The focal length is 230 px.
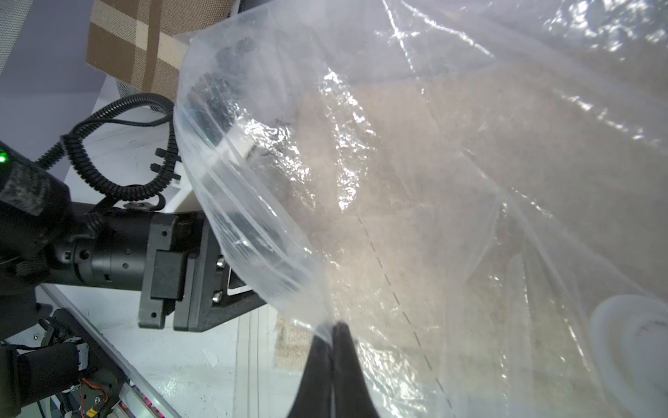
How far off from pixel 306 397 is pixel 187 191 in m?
0.173

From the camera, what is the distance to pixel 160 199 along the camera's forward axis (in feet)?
0.625

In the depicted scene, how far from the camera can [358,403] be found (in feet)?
0.197

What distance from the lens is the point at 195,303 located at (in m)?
0.146

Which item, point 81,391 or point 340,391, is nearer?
point 340,391

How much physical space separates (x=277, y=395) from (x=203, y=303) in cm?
18.6

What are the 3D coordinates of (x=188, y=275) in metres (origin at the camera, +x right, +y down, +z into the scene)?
(-0.090, 0.040, 0.149)

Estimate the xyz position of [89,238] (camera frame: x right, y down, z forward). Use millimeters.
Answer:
(-163, 20, 159)

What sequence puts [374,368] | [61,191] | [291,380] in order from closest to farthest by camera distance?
[61,191] < [374,368] < [291,380]

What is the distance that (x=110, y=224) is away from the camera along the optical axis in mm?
165

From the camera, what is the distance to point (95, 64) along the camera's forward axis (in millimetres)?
377

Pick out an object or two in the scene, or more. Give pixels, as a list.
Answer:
- round white valve cap (633, 344)

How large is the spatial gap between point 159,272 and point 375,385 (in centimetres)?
19.3

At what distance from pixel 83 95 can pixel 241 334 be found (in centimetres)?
60.0

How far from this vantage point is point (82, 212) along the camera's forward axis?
6.53 inches

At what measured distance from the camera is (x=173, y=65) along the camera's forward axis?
34.7cm

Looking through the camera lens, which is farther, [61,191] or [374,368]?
[374,368]

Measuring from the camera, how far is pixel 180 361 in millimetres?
315
